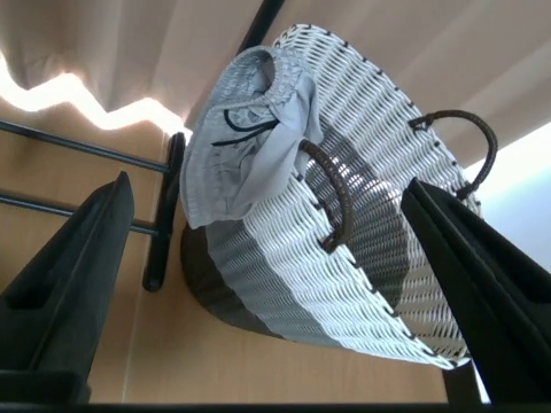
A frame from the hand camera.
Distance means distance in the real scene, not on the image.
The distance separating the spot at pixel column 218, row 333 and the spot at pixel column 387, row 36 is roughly 27 inches.
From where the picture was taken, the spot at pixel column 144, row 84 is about 31 inches away.
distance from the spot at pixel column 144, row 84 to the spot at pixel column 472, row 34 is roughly 27 inches
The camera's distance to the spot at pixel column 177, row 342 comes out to 28 inches.
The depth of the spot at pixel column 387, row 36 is 29 inches.
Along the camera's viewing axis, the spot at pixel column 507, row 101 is 36 inches out.
